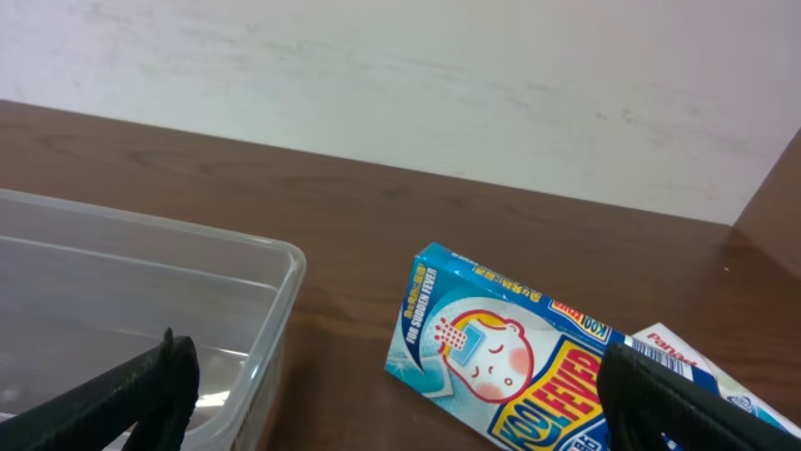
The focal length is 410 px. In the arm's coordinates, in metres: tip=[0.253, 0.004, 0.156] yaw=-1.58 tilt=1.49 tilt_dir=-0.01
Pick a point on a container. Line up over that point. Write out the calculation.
Container: at (115, 274)
Where the gripper would land: below the picture
Gap right in the picture ≈ -0.173 m
Gap up in the picture ≈ 0.143 m
Picture right, in the arm's axes = (cos(yaw), sin(yaw)) = (cos(-1.58), sin(-1.58)) = (-0.009, -1.000)
Picture up, in the arm's axes = (-sin(yaw), cos(yaw)) = (1.000, -0.009)
Move = gap right * picture right + gap up * picture up = -0.173 * (-0.009, -1.000) + 0.143 * (1.000, -0.009) = (0.145, 0.172) m
Goal = tip + move = (0.253, 0.004) + (0.145, 0.172) = (0.398, 0.176) m
Length of the move = sqrt(0.145^2 + 0.172^2) = 0.225 m
Already lined up (within 0.02 m)? 0.225 >= 0.02, so no
